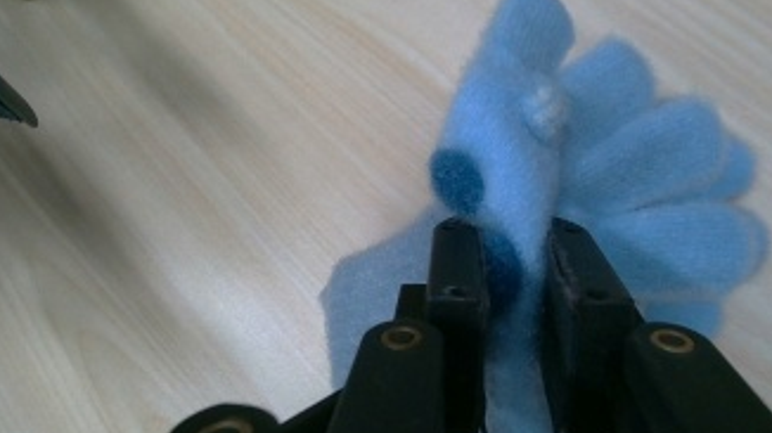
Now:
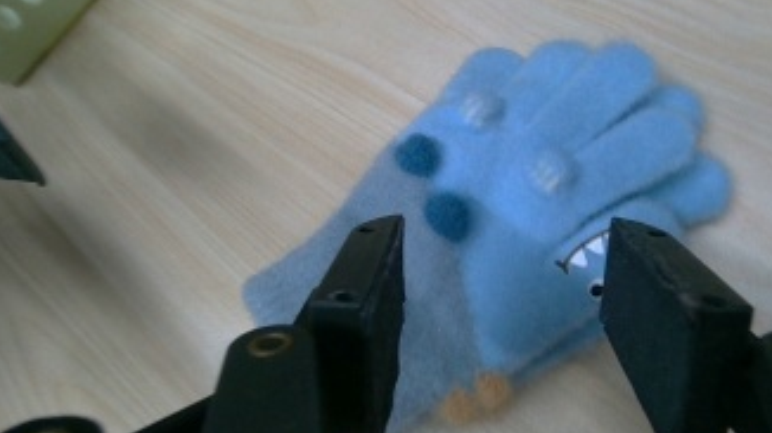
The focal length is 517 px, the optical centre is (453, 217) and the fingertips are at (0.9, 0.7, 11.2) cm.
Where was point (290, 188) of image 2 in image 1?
[333, 172]
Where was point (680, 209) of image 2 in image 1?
[708, 248]
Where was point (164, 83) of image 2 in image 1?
[197, 28]
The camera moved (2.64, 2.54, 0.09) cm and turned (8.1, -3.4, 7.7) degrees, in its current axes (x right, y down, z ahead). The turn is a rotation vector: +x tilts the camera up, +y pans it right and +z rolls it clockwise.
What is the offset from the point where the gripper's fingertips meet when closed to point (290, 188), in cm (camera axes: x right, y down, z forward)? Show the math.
In image 1: (333, 172)
Lens distortion: small
Corrected for the turn = (333, 172) rotated by (-8.1, 3.4, -7.7) degrees = (365, 259)
Parallax in x = 365 − 290 = 75 px
Pixels from centre = 365 − 453 = -88 px
Depth = (focal length × move right − pixels from centre × move ahead) / parallax = (517 × 2.64 − (-88) × 0.09) / 75 = (1364.88 − (-7.92)) / 75 = 1372.8 / 75 = 18.3 cm
Right of the camera = (x − centre x) × depth / focal length = (290 − 453) × 18.3 / 517 = -5.8 cm
Down from the camera = (y − centre y) × depth / focal length = (188 − 217) × 18.3 / 517 = -1.0 cm
Offset = (right, down, depth) − fingertips = (-5.8, -1.0, 18.3) − (0.9, 0.7, 11.2) = (-6.7, -1.7, 7.1) cm
Is that point where the fingertips would close? no
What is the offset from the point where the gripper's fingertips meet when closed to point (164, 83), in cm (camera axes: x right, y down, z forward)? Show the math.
In image 1: (197, 28)
Lens distortion: small
Corrected for the turn = (197, 28) rotated by (-8.1, 3.4, -7.7) degrees = (226, 142)
Parallax in x = 226 − 164 = 62 px
Pixels from centre = 226 − 453 = -227 px
Depth = (focal length × move right − pixels from centre × move ahead) / parallax = (517 × 2.64 − (-227) × 0.09) / 62 = (1364.88 − (-20.43)) / 62 = 1385.31 / 62 = 22.3 cm
Right of the camera = (x − centre x) × depth / focal length = (164 − 453) × 22.3 / 517 = -12.5 cm
Down from the camera = (y − centre y) × depth / focal length = (83 − 217) × 22.3 / 517 = -5.8 cm
Offset = (right, down, depth) − fingertips = (-12.5, -5.8, 22.3) − (0.9, 0.7, 11.2) = (-13.4, -6.5, 11.1) cm
Is that point where the fingertips would close? no
